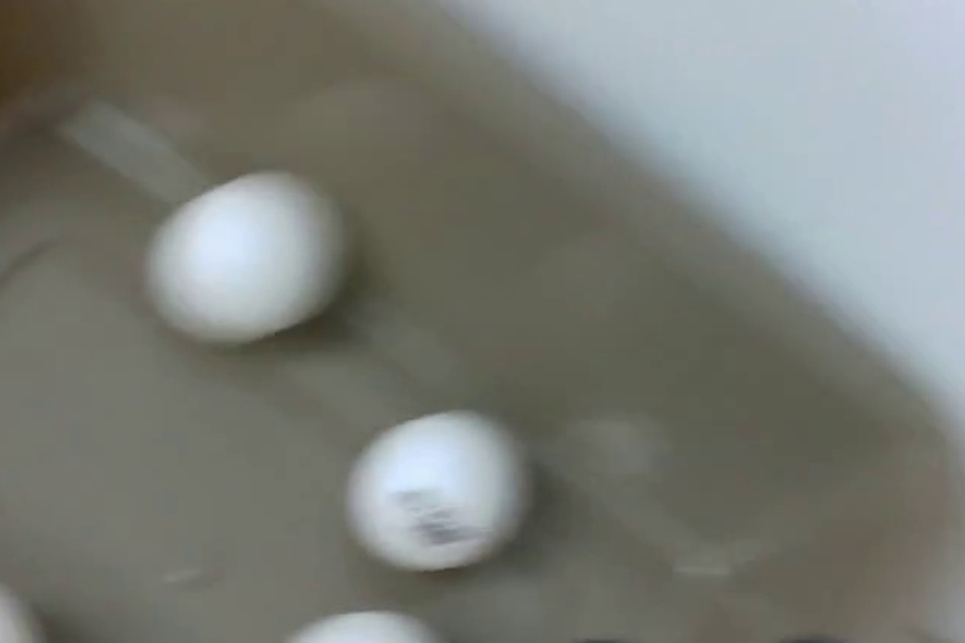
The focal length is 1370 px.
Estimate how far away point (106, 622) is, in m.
0.339
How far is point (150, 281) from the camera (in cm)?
37.1
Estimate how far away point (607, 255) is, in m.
0.340
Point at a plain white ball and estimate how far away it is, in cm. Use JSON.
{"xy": [251, 247], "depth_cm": 34.8}
